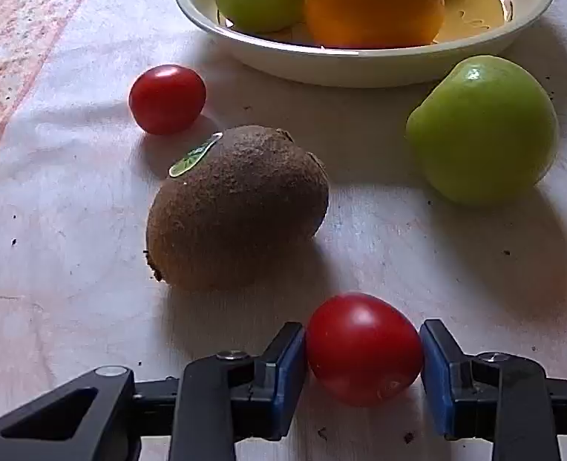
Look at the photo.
Measured from the camera, point (x=419, y=137) is 184 millimeters away.
Comparing point (x=399, y=142) with point (x=10, y=360), the object at greater depth is point (x=399, y=142).
Measured point to point, point (x=419, y=137) and point (x=1, y=259) are 174 millimeters apart.
